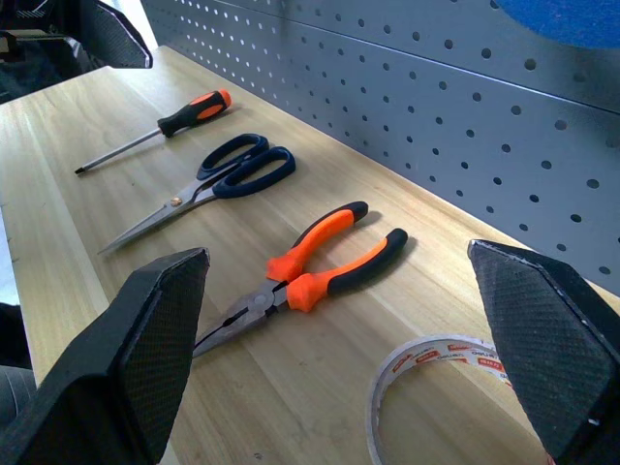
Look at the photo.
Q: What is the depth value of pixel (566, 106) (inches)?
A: It's 7.5 in away.
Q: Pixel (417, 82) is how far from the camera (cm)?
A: Somewhere near 26.1 cm.
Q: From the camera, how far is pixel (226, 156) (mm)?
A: Pixel (226, 156) sits about 384 mm away.
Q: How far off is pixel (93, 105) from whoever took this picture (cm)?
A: That's 52.1 cm.
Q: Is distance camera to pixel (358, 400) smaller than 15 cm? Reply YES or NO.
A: NO
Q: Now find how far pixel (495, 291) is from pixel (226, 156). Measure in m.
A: ~0.332 m
